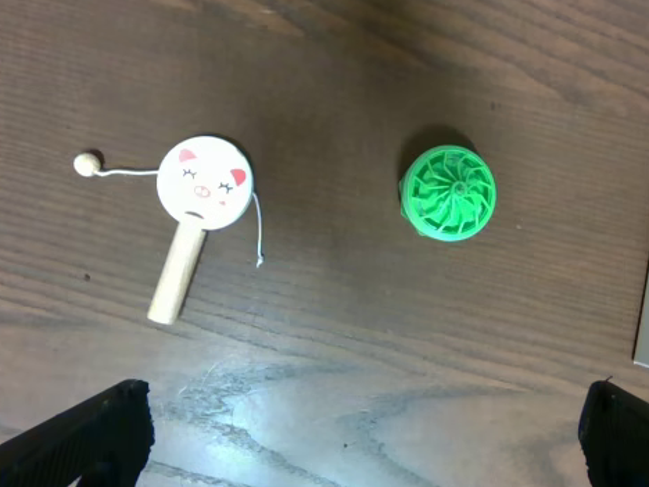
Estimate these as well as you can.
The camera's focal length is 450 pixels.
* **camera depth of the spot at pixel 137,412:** 9.5 centimeters
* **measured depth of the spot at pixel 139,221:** 25.5 centimeters
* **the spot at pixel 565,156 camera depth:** 26.7 centimeters
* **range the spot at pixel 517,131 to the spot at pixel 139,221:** 22.6 centimeters
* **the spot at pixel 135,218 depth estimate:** 25.5 centimeters
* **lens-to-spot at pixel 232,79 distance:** 25.7 centimeters
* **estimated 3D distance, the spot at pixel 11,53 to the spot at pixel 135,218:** 10.7 centimeters
